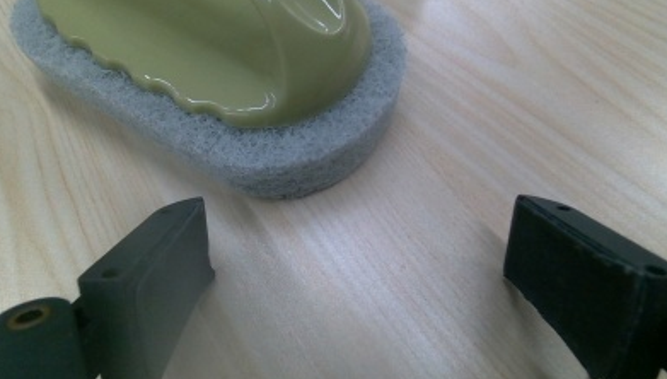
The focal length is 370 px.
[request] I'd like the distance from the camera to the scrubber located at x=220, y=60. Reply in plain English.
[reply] Roughly 4.0 inches.
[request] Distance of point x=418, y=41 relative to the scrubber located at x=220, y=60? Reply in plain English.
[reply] About 3.3 inches, straight-line.
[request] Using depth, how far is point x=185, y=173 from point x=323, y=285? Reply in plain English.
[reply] Roughly 2.2 inches in a straight line.
